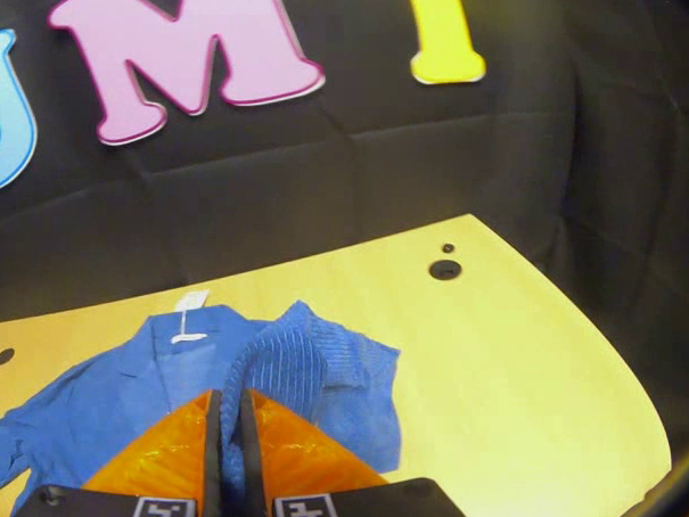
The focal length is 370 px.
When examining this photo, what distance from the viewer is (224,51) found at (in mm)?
425

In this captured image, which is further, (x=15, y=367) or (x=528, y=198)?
(x=528, y=198)

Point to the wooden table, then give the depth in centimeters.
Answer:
[513,402], 36.3 centimeters

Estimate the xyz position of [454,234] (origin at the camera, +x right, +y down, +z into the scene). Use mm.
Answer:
(220, -51, 693)

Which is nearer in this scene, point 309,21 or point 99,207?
point 309,21

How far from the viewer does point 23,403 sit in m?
0.369

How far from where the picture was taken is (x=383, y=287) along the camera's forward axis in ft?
1.914

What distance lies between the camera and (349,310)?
0.546 m

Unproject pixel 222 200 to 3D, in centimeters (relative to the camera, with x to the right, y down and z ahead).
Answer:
(-19.8, -10.9, 57.2)

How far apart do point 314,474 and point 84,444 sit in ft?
1.430

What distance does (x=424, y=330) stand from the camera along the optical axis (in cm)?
48.9

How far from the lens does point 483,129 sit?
2.064 feet

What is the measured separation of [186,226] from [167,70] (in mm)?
302

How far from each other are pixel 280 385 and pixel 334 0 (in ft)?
1.840

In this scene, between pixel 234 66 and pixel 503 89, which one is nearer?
pixel 234 66

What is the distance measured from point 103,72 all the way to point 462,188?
673 mm

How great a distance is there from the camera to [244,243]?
0.634 m

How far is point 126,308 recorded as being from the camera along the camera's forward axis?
1.979ft
